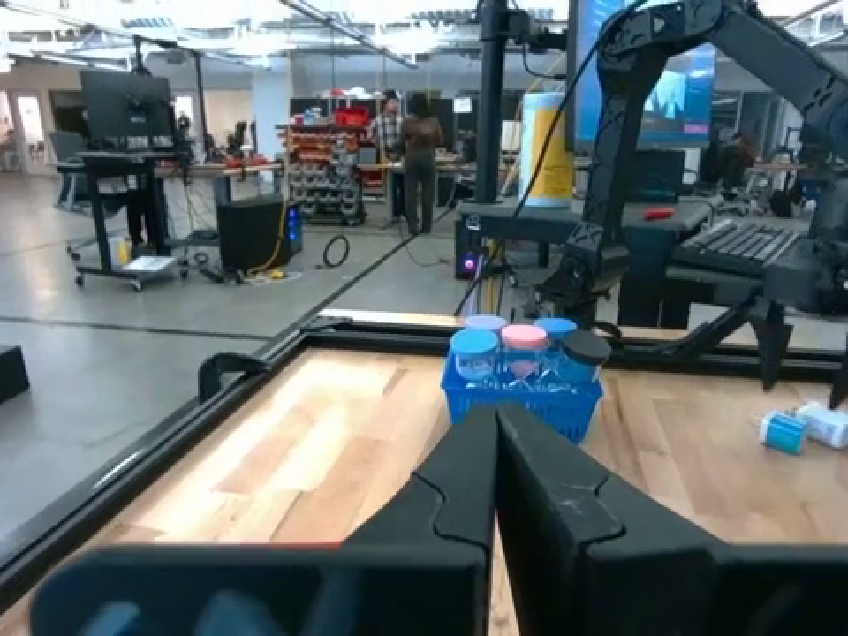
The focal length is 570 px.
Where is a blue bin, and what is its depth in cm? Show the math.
Location: (566, 408)
Edges: (442, 388), (592, 414)
Size in the image = √((592 - 442)² + (414 - 388)²) = 152 px
Physical size ≈ 14.2 cm
Distance = focal length × physical size / size in the image = 570 × 14.2 / 152 = 53.2 cm
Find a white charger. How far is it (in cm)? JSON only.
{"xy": [832, 424], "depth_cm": 54.5}
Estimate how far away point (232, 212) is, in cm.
418.4
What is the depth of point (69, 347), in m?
3.019
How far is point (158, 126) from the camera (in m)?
3.718
